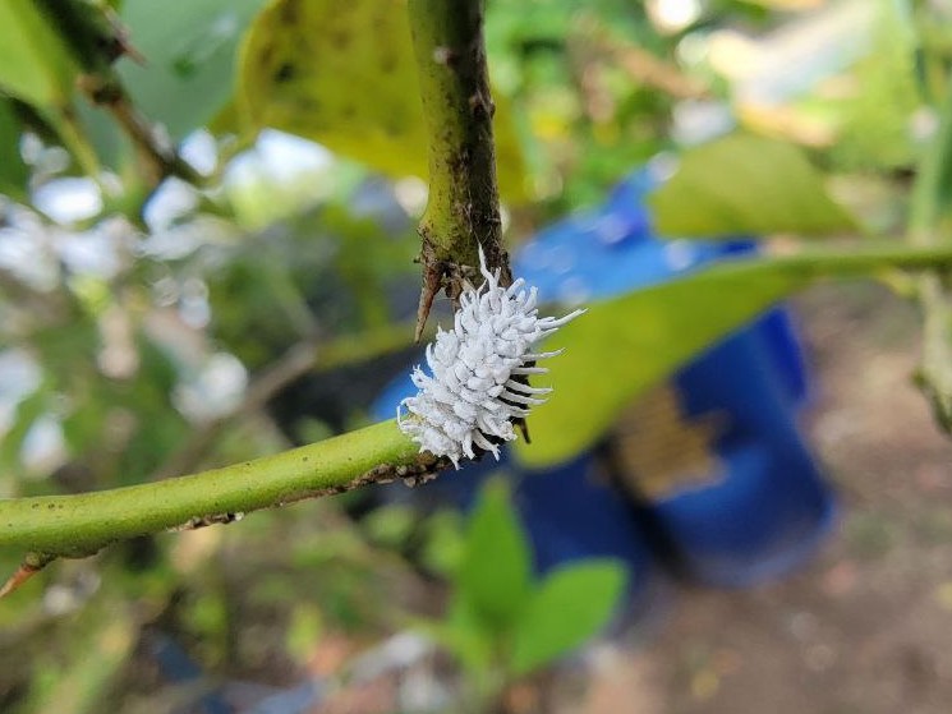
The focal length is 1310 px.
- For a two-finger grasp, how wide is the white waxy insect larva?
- 0.7 cm
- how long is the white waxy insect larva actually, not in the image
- 1.2 cm
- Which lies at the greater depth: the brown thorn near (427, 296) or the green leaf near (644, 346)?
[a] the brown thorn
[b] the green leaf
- b
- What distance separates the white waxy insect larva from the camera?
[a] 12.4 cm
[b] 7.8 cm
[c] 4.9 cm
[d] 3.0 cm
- b
